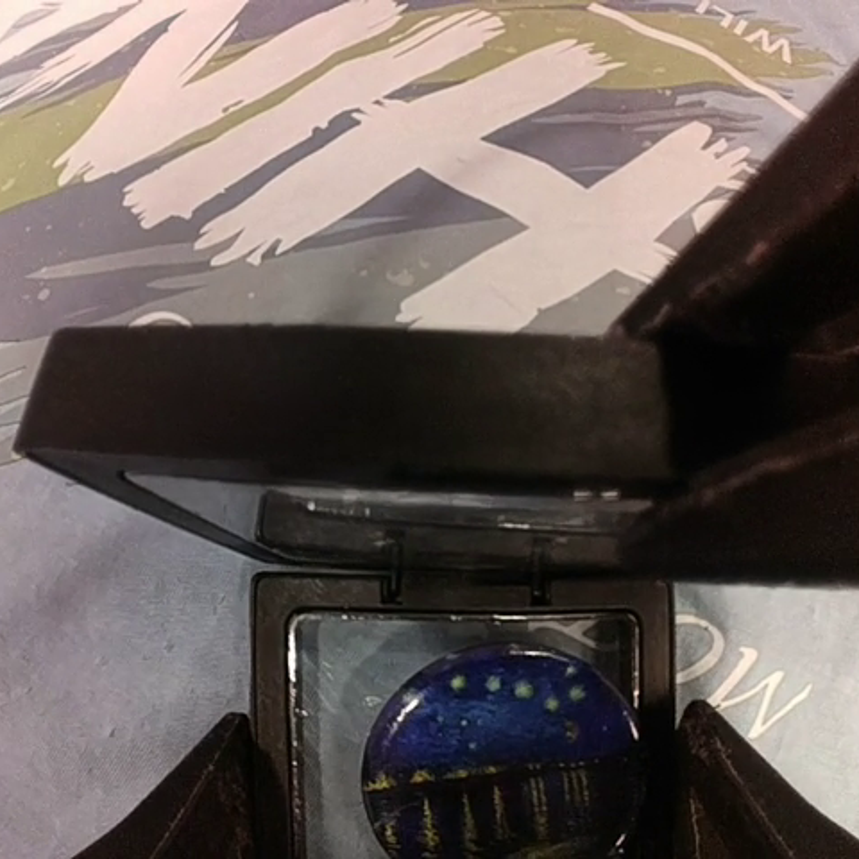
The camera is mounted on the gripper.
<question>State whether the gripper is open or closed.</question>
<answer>The gripper is open, with its two dark fingers spread apart at the lower left and lower right.</answer>
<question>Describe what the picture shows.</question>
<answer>A black hinged case with its lid raised sits on a printed blue, grey and green fabric, holding a round, glossy blue piece painted like a starry night over water, with dark gripper fingers on either side and another dark object touching the lid at the right.</answer>
<question>quick check: the small black hinged case at x=271, y=698 left or right of the tool tip</question>
<answer>left</answer>
<question>Looking at this photo, what's the depth of the small black hinged case at x=271, y=698? No need to be exact. Don't use digits.</question>
<answer>nine centimetres</answer>
